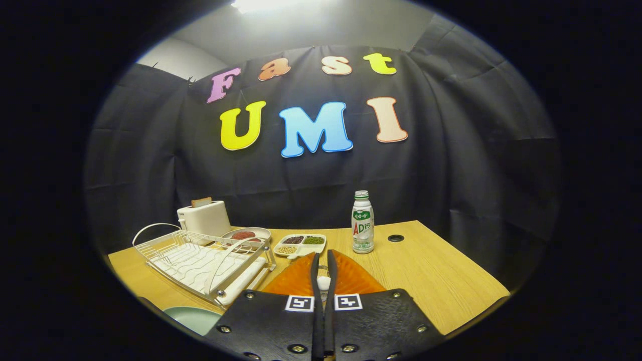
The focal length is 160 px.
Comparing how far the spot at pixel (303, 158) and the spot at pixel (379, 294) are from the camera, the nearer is the spot at pixel (379, 294).
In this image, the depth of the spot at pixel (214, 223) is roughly 20 inches.
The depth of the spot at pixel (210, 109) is 29 inches.
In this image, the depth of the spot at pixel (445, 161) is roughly 26 inches.
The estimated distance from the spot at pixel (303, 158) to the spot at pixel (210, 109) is 30 inches.
